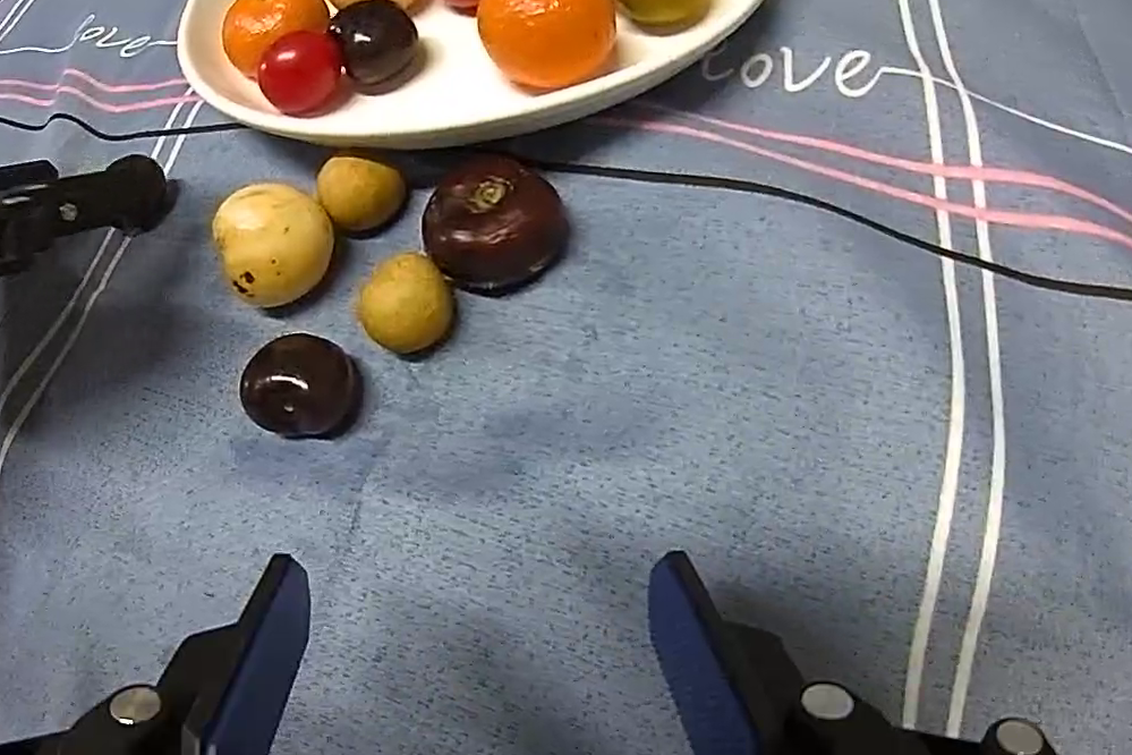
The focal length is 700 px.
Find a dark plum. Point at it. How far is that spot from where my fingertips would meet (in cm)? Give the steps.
Where the fingertips would meet: at (489, 582), depth ≈ 12.9 cm
Dark plum: at (301, 384), depth ≈ 18.3 cm
Ahead = object depth - fingertip depth = 18.3 - 12.9 = 5.4 cm
Right of the fingertips ≈ -5.0 cm
Down from the fingertips ≈ -3.8 cm
Straight-line distance = √(ahead² + right² + down²) = √(5.4² + (-5.0)² + (-3.8)²) = 8.3 cm
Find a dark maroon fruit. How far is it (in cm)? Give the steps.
Location: (494, 222)
Edge pixels: (439, 269), (547, 181)
Apparent span = √((547 - 439)² + (269 - 181)²) = 139 px
Actual span ≈ 4.0 cm
Distance = focal length × actual span / apparent span = 700 × 4.0 / 139 = 20.1 cm
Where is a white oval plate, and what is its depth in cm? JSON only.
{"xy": [731, 25], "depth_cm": 18.8}
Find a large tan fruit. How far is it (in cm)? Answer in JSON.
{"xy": [273, 244], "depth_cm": 19.7}
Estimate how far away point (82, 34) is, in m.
0.335
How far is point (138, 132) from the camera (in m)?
0.288
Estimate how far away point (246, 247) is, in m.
0.197
